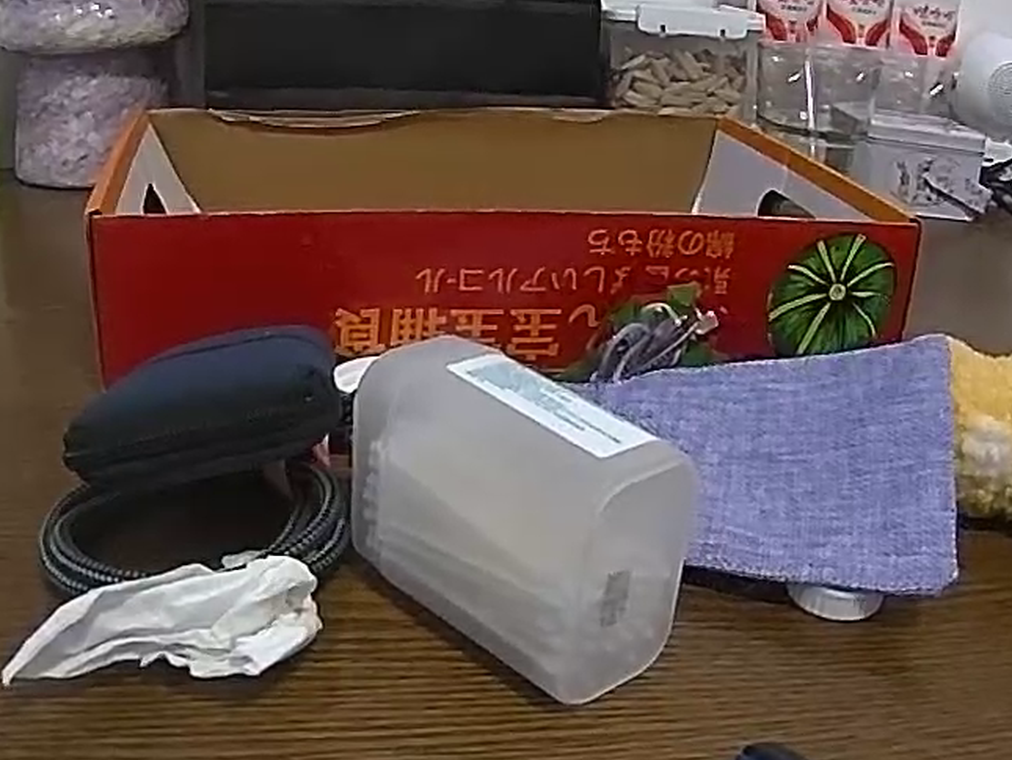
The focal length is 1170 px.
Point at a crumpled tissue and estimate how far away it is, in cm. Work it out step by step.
Pixel: (178, 621)
Opposite edges: (37, 628), (317, 613)
Size in pixels = sqrt((317 - 37)^2 + (628 - 613)^2) = 280 px
Actual size: about 6.9 cm
Depth = focal length * actual size / size in pixels = 1170 * 6.9 / 280 = 28.8 cm
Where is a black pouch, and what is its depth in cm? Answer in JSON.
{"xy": [201, 405], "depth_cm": 29.1}
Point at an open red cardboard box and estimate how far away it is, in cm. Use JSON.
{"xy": [491, 295], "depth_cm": 42.6}
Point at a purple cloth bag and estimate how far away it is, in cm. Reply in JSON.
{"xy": [813, 460], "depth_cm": 33.9}
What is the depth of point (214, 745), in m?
0.26
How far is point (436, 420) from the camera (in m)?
0.28
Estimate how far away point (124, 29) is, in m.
0.70
